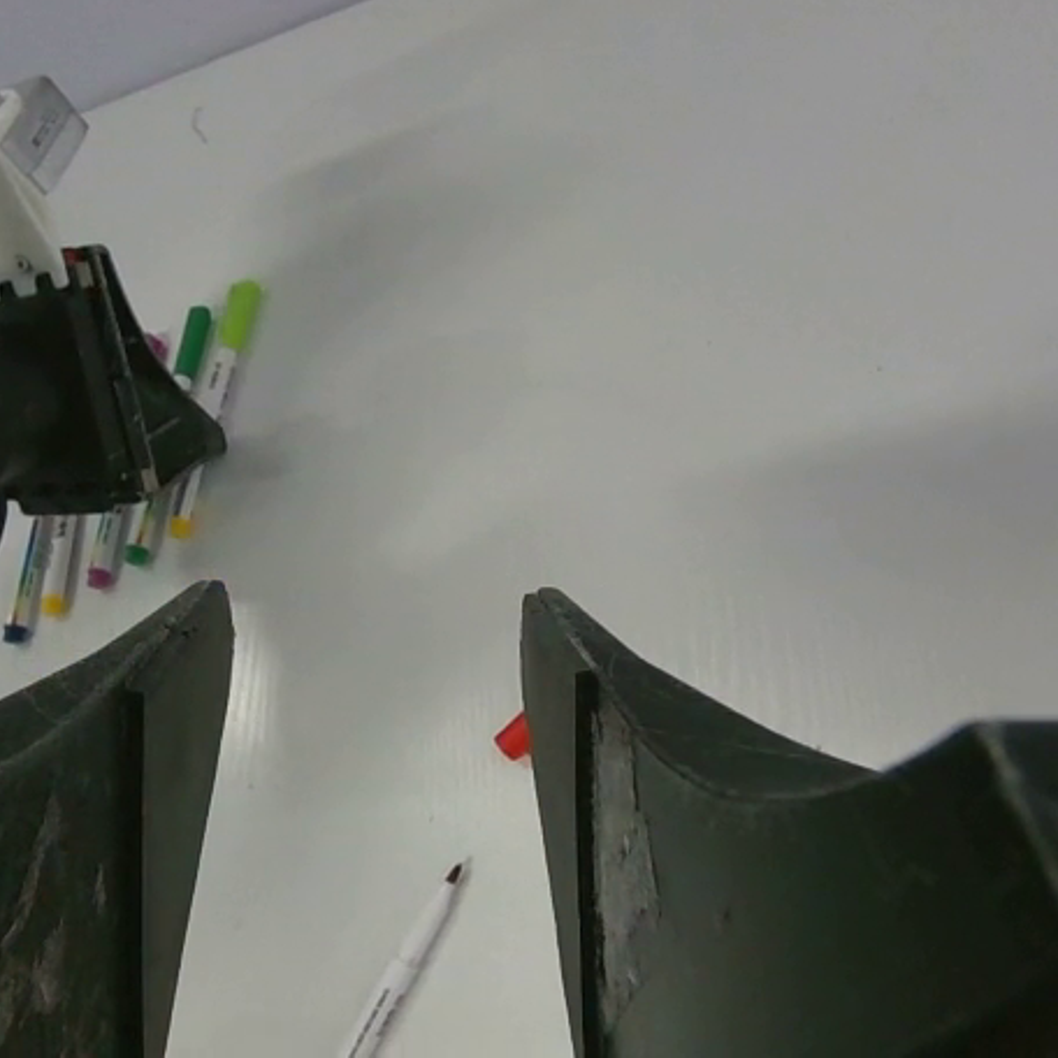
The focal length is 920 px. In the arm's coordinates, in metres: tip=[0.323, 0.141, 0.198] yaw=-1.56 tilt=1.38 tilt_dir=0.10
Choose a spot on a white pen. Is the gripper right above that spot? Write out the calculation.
White pen: pixel (432, 917)
Going straight down, the gripper lands at: (644, 785)
Offset right in the picture ≈ -0.075 m
Offset up in the picture ≈ -0.039 m
Picture right, in the arm's axes = (cos(yaw), sin(yaw)) = (cos(-1.56), sin(-1.56)) = (0.011, -1.000)
Picture up, in the arm's axes = (-sin(yaw), cos(yaw)) = (1.000, 0.011)
Move = offset right × picture right + offset up × picture up = -0.075 × (0.011, -1.000) + (-0.039) × (1.000, 0.011) = (-0.040, 0.075) m
Goal = tip + move = (0.323, 0.141) + (-0.040, 0.075) = (0.283, 0.216) m
Length of the move = √((-0.040)² + 0.075²) = 0.085 m
Lined up (within 0.02 m)? 0.085 ≥ 0.02, so no
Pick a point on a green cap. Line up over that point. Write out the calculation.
Green cap: pixel (242, 305)
Going straight down, the gripper lands at: (644, 785)
Offset right in the picture ≈ -0.176 m
Offset up in the picture ≈ 0.251 m
Picture right, in the arm's axes = (cos(yaw), sin(yaw)) = (cos(-1.56), sin(-1.56)) = (0.011, -1.000)
Picture up, in the arm's axes = (-sin(yaw), cos(yaw)) = (1.000, 0.011)
Move = offset right × picture right + offset up × picture up = -0.176 × (0.011, -1.000) + 0.251 × (1.000, 0.011) = (0.249, 0.179) m
Goal = tip + move = (0.323, 0.141) + (0.249, 0.179) = (0.572, 0.320) m
Length of the move = √(0.249² + 0.179²) = 0.307 m
Lined up already (within 0.02 m)? 0.307 ≥ 0.02, so no
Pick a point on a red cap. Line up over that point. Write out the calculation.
Red cap: pixel (504, 738)
Going straight down, the gripper lands at: (644, 785)
Offset right in the picture ≈ -0.045 m
Offset up in the picture ≈ 0.017 m
Picture right, in the arm's axes = (cos(yaw), sin(yaw)) = (cos(-1.56), sin(-1.56)) = (0.011, -1.000)
Picture up, in the arm's axes = (-sin(yaw), cos(yaw)) = (1.000, 0.011)
Move = offset right × picture right + offset up × picture up = -0.045 × (0.011, -1.000) + 0.017 × (1.000, 0.011) = (0.017, 0.045) m
Goal = tip + move = (0.323, 0.141) + (0.017, 0.045) = (0.340, 0.186) m
Length of the move = √(0.017² + 0.045²) = 0.048 m
Lined up already (within 0.02 m)? 0.048 ≥ 0.02, so no
